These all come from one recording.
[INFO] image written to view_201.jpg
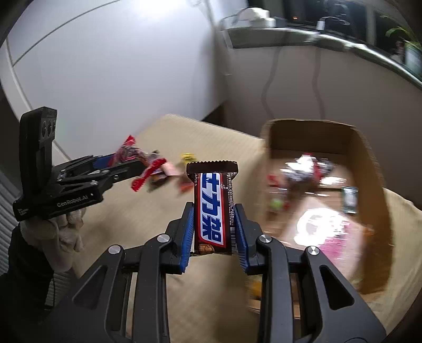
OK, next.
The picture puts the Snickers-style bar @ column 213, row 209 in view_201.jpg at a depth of one hundred six millimetres.
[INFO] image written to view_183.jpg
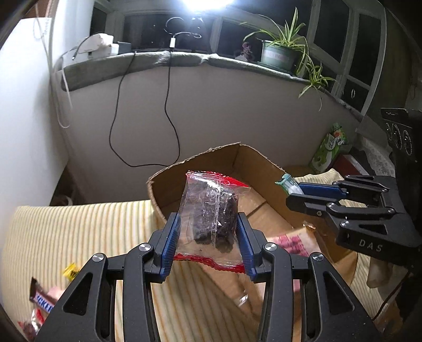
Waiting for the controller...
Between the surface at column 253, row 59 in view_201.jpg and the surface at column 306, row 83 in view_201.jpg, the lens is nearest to the surface at column 306, row 83 in view_201.jpg.
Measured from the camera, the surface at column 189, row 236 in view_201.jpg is eighty-seven millimetres away.
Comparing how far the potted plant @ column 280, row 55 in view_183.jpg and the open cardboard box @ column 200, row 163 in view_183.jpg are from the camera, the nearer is the open cardboard box.
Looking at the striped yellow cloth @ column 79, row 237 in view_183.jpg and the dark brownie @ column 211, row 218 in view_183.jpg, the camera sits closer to the dark brownie.
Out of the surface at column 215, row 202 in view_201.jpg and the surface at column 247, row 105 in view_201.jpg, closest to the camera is the surface at column 215, row 202 in view_201.jpg.
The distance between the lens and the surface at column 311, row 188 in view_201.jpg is two hundred twenty-six millimetres.
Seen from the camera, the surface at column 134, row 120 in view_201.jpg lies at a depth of four hundred thirty-four millimetres.
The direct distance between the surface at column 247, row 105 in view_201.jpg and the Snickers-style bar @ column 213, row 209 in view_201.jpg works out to six hundred forty-three millimetres.
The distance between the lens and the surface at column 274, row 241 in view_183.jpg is one hundred sixty-six millimetres.
